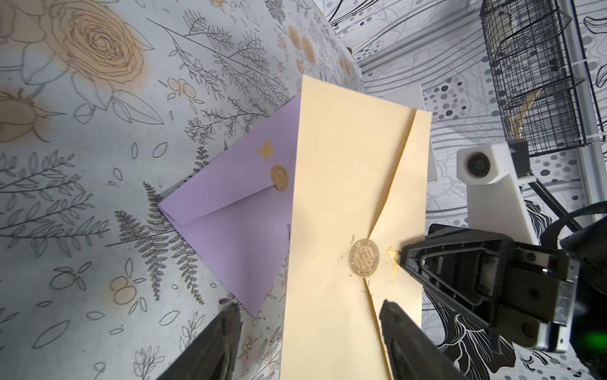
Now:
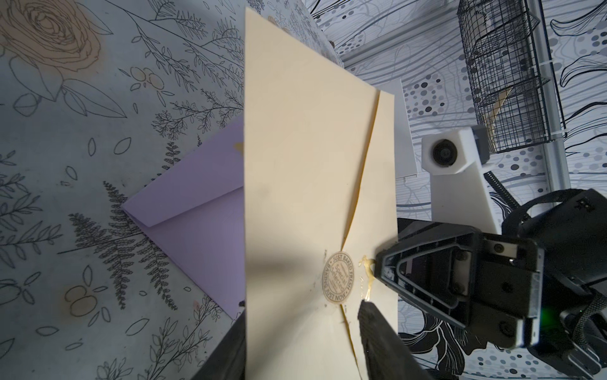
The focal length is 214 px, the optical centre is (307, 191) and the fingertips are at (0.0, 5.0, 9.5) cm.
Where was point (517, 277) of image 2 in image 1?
[545, 284]
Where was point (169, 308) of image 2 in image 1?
[197, 302]
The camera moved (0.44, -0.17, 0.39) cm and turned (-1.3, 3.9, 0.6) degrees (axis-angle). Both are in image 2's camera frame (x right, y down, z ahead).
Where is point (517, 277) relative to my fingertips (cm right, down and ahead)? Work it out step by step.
In image 1: (545, 284)
Lens distortion: small
With the camera's turn undone = (545, 284) rotated by (1.3, -3.9, -0.6) degrees = (514, 270)
Shift in y = 270 - 277 = -7 px, too small to triangulate
Depth by eye ≈ 13.7 cm
Right of the camera ≈ 13.5 cm
Down from the camera ≈ 5.2 cm
From the fingertips = (right, down, depth) - fingertips = (13.5, 5.2, 13.7) - (0.0, 5.0, 9.5) = (13.5, 0.2, 4.2) cm
Between the fingers? no
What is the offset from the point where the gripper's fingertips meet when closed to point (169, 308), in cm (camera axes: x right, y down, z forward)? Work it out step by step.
In image 1: (197, 302)
Lens distortion: small
With the camera's turn undone = (197, 302) rotated by (1.3, -3.9, -0.6) degrees = (181, 301)
Shift in x = 181 - 169 = 12 px
Pixels from centre = 181 - 307 = -126 px
Depth = (focal length * move right - pixels from centre * move ahead) / shift = (214 * 0.44 - (-126) * 0.39) / 12 = (94.16 - (-49.14)) / 12 = 143.3 / 12 = 11.9 cm
Right of the camera ≈ -7.7 cm
Down from the camera ≈ 6.1 cm
From the fingertips = (right, down, depth) - fingertips = (-7.7, 6.1, 11.9) - (0.0, 5.0, 9.5) = (-7.7, 1.1, 2.4) cm
Between the fingers? no
